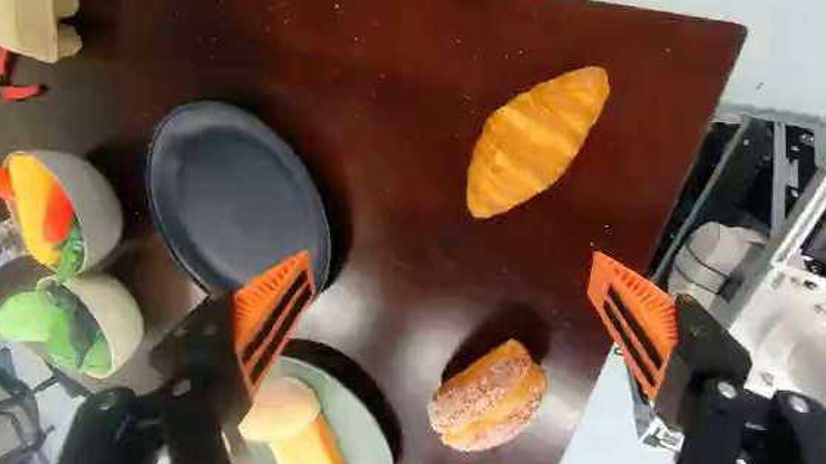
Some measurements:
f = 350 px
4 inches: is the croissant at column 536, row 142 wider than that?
no
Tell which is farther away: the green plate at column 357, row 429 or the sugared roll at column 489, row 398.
Looks like the green plate.
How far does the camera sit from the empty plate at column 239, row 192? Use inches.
It's 15.3 inches away.
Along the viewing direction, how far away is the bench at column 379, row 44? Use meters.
It's about 0.299 meters away.
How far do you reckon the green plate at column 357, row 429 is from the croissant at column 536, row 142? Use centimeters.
Straight line: 42.9 centimeters.
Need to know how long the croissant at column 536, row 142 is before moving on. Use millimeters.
It comes to about 121 millimeters.
